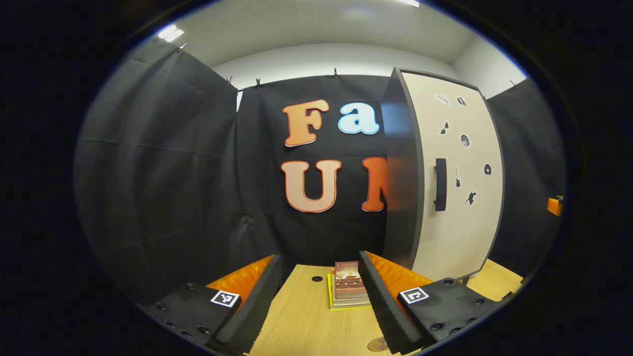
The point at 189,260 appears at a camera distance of 18 in.
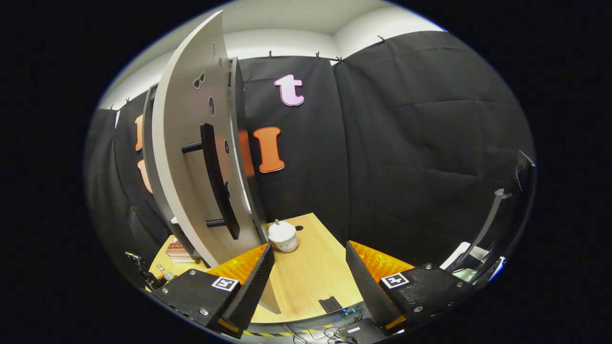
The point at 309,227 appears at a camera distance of 34 in.
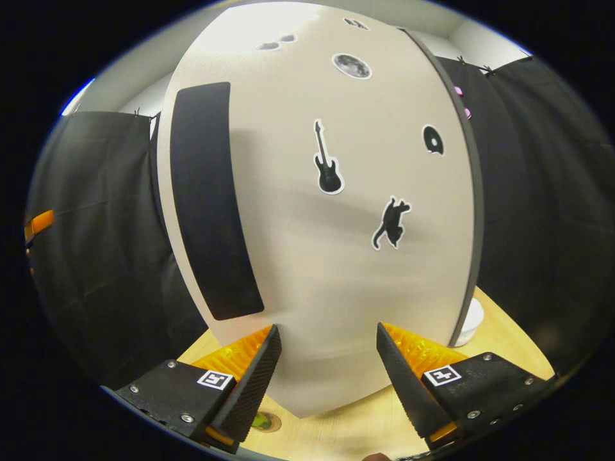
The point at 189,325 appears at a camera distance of 36 in.
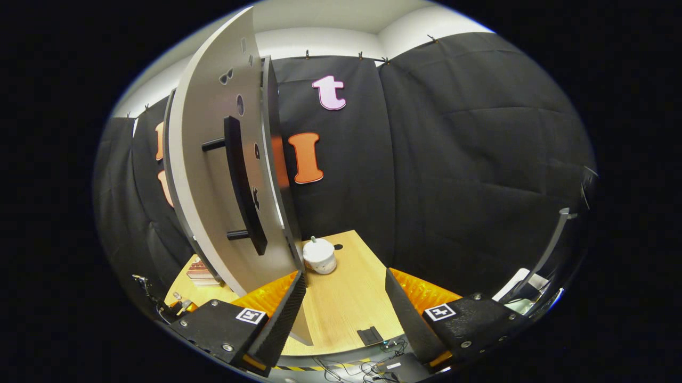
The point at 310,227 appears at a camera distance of 42 in.
